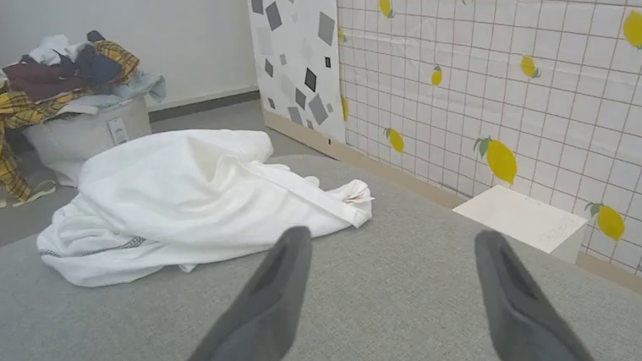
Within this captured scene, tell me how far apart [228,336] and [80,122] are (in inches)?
57.23

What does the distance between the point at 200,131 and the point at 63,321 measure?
0.19 meters

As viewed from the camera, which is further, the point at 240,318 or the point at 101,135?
the point at 101,135

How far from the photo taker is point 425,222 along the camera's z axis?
16.48 inches

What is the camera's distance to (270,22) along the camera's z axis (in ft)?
4.93

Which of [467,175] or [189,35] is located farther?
[189,35]

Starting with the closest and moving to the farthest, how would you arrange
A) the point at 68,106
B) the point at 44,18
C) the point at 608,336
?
1. the point at 608,336
2. the point at 68,106
3. the point at 44,18

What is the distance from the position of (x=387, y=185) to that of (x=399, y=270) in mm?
182

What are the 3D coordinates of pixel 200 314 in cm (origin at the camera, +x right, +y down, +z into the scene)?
(-8.7, 10.0, 31.9)

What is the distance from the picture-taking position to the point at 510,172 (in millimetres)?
889

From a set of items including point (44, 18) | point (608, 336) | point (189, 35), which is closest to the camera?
point (608, 336)

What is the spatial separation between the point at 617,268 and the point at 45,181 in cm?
169.6

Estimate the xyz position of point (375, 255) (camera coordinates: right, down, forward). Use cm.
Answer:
(5.0, 6.7, 36.5)

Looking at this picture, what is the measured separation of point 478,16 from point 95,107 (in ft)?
3.63

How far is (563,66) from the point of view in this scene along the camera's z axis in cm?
72.7

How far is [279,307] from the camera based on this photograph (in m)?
0.09

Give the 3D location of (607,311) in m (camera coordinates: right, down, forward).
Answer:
(0.218, 0.100, 0.285)

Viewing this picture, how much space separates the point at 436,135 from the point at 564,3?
0.42 metres

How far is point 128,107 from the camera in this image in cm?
142.2

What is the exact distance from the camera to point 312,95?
1.44 meters

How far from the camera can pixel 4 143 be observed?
133.2 cm

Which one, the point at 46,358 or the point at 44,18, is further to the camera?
the point at 44,18

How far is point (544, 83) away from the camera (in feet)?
2.52
